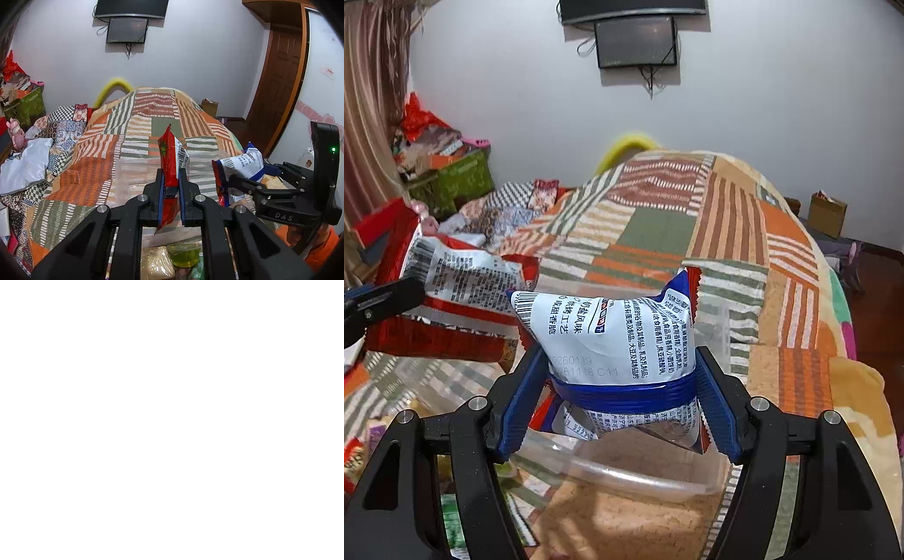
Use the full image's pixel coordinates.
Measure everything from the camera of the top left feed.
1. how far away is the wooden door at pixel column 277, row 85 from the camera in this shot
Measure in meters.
About 1.412 meters from the camera.
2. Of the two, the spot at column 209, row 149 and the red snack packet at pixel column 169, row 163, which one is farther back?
The spot at column 209, row 149 lies farther out.
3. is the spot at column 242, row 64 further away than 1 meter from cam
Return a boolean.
true
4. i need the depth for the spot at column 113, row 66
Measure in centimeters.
About 114.8 centimeters from the camera.
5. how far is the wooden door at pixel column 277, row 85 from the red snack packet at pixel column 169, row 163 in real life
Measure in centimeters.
They're about 221.7 centimeters apart.
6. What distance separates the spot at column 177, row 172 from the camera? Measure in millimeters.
It's roughly 110 millimeters from the lens.
